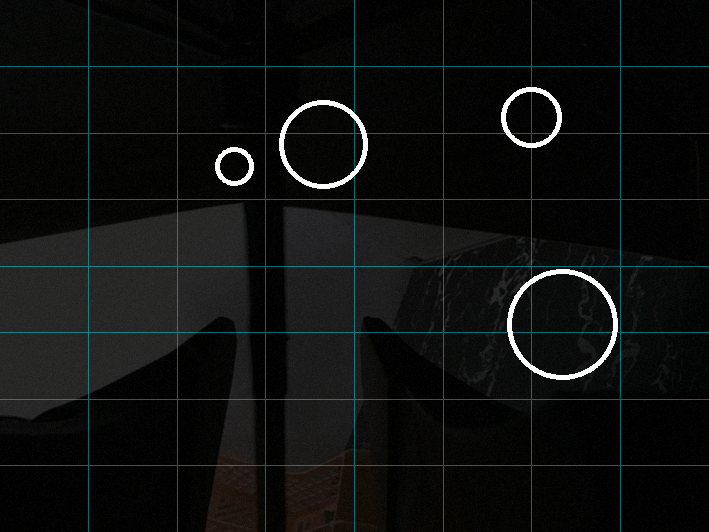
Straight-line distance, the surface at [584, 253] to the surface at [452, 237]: 24.6 cm.
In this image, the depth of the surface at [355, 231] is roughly 89.6 cm.
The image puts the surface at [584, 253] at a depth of 55.4 cm.
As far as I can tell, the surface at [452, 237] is 77.5 cm from the camera.
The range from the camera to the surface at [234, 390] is 75.3 cm.
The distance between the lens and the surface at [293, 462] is 76.4 cm.
